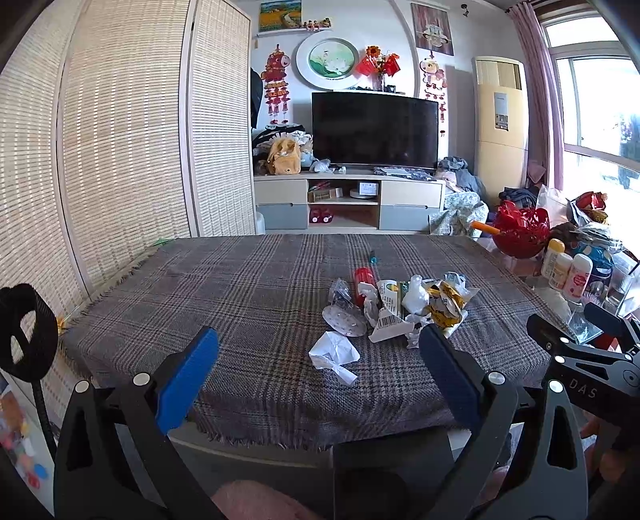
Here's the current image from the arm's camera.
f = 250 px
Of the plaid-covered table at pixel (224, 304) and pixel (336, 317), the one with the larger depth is the plaid-covered table at pixel (224, 304).
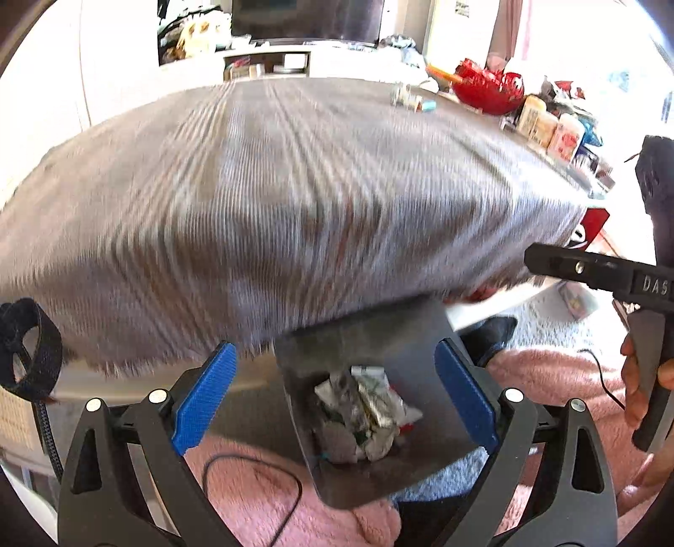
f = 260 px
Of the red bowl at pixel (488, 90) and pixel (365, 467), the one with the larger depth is the red bowl at pixel (488, 90).
